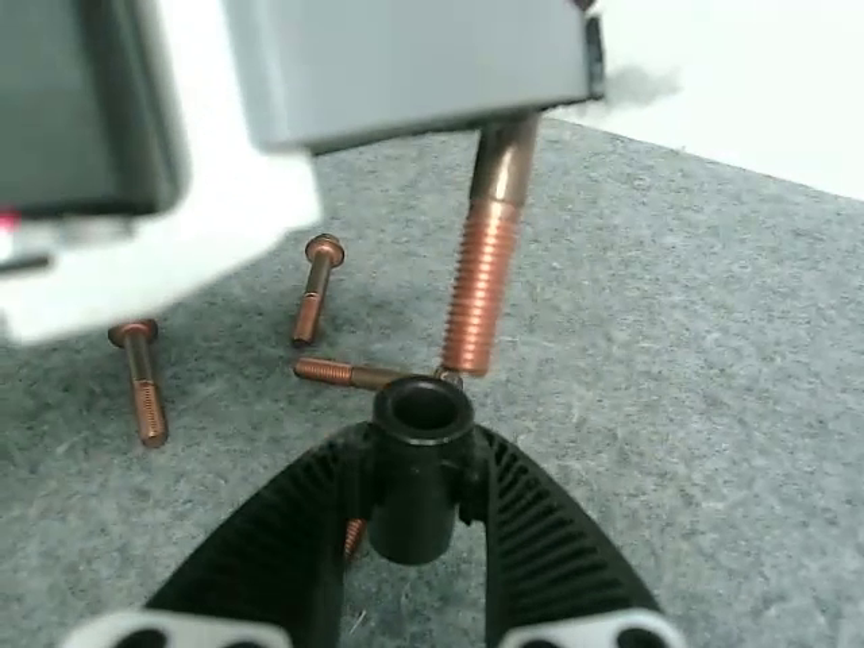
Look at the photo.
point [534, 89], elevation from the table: 16.3 centimeters
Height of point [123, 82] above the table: 17.5 centimeters
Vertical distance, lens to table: 19.2 centimeters
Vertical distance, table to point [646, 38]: 6.6 centimeters
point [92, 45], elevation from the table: 17.8 centimeters
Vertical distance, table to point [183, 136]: 16.9 centimeters
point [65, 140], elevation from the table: 17.2 centimeters
